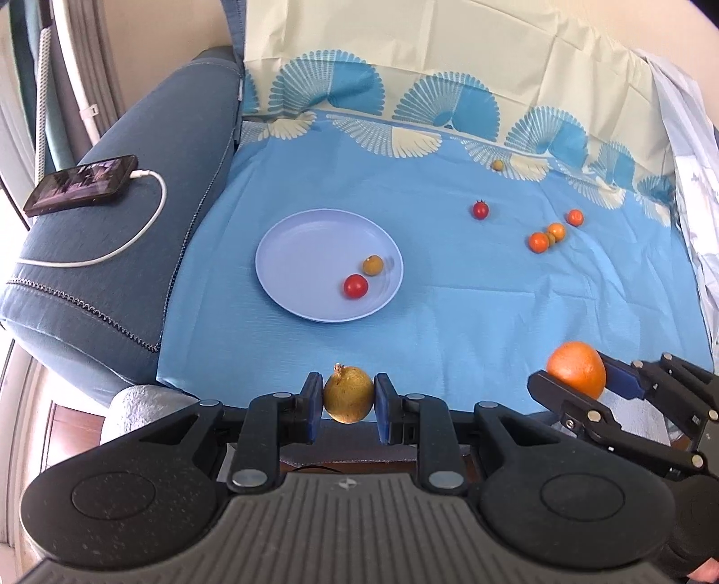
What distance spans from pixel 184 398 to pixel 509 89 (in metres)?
0.849

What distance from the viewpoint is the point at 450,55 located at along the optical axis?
21.66 inches

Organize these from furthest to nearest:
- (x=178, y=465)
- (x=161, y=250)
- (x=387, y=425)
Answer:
(x=161, y=250), (x=387, y=425), (x=178, y=465)

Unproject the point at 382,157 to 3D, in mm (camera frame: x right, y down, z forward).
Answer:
(60, -274, 602)

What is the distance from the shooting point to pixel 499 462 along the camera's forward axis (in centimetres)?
6.5

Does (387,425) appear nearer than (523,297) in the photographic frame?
Yes

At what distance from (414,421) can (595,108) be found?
3.092 feet

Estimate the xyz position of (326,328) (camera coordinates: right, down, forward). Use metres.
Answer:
(-0.029, 0.032, 0.388)

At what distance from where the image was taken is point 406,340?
395mm

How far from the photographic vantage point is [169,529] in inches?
1.54

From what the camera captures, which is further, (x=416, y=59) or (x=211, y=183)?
(x=416, y=59)

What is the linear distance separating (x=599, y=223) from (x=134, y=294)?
858 mm

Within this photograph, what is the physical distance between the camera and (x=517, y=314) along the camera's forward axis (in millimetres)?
432

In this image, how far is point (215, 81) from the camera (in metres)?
0.501

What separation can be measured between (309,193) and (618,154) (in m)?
0.908

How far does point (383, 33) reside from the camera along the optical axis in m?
0.517

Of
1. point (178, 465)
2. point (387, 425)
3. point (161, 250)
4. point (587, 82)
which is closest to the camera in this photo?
point (178, 465)

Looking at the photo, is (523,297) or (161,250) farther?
(523,297)

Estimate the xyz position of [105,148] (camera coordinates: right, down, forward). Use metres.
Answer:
(-0.324, -0.202, 0.319)

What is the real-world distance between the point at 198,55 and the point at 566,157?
0.969 metres

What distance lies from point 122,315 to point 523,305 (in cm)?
49.7

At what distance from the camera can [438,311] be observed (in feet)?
1.394

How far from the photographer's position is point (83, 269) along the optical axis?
0.231 m
